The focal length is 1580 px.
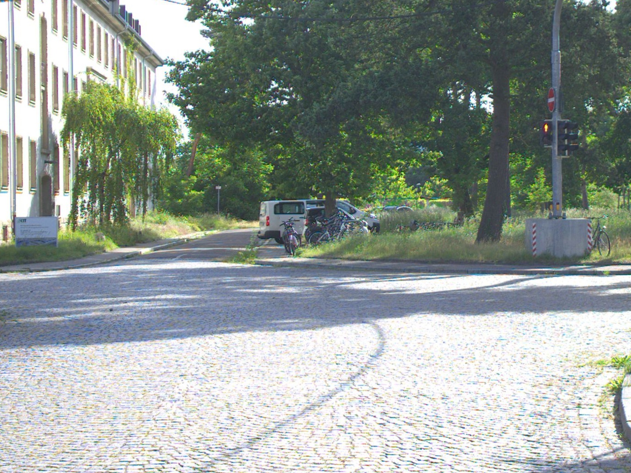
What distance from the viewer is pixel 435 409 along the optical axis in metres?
12.0

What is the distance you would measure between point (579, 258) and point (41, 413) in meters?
27.0

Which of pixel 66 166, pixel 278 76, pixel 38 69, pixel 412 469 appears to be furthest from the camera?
pixel 66 166

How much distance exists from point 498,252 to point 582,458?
29228mm

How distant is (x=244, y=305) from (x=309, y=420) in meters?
12.3

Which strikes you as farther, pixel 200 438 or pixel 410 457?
pixel 200 438

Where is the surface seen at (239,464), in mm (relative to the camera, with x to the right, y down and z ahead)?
(-446, 1331, 9278)

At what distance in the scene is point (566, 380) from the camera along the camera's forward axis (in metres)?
14.1

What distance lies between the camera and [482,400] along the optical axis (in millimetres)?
12602

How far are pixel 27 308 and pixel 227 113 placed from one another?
115 ft

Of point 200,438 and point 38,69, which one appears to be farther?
point 38,69

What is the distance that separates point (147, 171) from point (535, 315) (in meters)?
48.0

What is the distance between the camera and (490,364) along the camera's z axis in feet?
50.3

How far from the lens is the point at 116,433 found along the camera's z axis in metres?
10.6

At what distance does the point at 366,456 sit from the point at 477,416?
2213 millimetres

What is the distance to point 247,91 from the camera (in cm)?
5791

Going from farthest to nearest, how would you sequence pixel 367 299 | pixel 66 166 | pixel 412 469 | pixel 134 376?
pixel 66 166, pixel 367 299, pixel 134 376, pixel 412 469

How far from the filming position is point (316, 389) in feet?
42.7

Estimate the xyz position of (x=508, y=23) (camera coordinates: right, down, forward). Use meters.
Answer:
(5.20, -5.70, 42.33)

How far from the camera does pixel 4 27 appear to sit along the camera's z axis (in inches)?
2169

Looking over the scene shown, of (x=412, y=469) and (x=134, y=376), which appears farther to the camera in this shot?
(x=134, y=376)

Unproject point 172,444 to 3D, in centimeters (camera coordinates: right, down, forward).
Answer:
(-91, 132, 1012)

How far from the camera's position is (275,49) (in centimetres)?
5555
